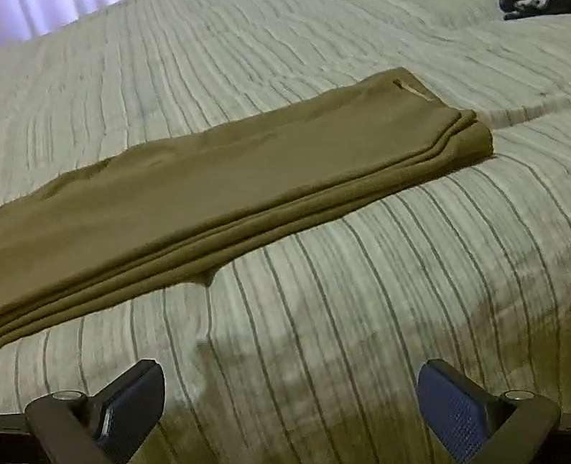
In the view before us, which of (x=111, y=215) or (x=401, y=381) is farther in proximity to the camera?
(x=111, y=215)

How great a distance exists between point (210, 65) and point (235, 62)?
3.7 cm

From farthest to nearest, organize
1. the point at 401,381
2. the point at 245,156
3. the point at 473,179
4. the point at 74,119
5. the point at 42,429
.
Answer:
the point at 74,119
the point at 245,156
the point at 473,179
the point at 401,381
the point at 42,429

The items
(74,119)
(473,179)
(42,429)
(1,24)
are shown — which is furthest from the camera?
(1,24)

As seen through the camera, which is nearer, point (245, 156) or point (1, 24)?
point (245, 156)

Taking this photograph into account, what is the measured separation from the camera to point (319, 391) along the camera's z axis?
0.797ft

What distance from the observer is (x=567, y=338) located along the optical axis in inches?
10.08

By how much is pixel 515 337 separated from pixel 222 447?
0.156 metres

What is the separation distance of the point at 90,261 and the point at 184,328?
85 mm

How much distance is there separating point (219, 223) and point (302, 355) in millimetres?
99

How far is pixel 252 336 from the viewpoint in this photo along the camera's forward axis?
0.253 m

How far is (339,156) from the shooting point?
0.347 meters

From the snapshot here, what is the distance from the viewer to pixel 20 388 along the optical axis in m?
0.249

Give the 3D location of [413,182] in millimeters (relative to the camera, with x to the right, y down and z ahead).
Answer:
(76, -30, 315)

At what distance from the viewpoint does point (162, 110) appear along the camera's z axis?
0.603 meters

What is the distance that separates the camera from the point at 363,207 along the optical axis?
1.003ft

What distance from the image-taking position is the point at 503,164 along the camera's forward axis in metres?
0.313

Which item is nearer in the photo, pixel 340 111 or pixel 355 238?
pixel 355 238

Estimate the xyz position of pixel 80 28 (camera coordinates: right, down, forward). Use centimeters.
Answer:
(-51.0, -50.6, 119.8)

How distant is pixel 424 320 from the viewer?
0.249m

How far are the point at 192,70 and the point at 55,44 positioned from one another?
65.2cm

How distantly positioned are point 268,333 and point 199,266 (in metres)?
0.064

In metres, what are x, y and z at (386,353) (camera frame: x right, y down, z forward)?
(0.047, 0.057, 0.246)
